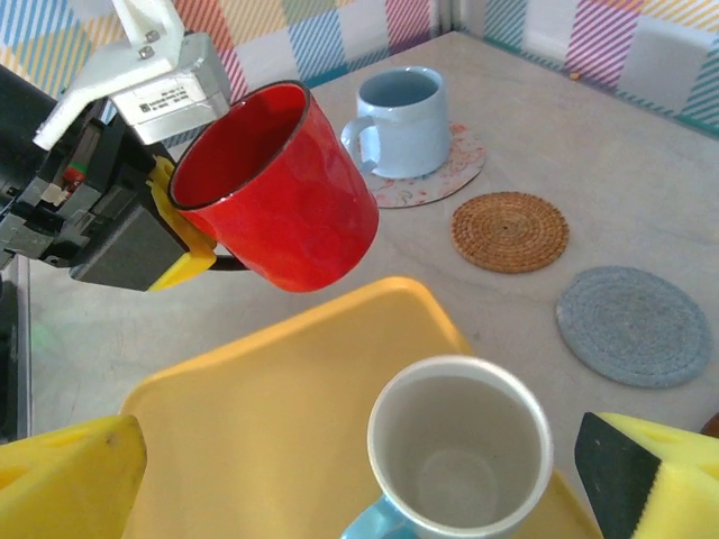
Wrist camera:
Input: Give me the side offset to the woven coaster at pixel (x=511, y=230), measured from the fingertips. Give it in cm. Just the number. Count right as positive.
Output: 14.5
Input: Estimate how much forward motion is left before the fingertips draw level with the red cup. Give it in cm. Just the number.
Output: 12.3
Input: How far is the red cup displaced sideways from the gripper fingers? Give it in cm. Just the number. Positive means right.
Output: -3.6
Input: As viewed from the wrist camera, by how much is the red cup above or below the gripper's line? Give it in cm. Just the number. Use signs: + is down.
Output: -2.0
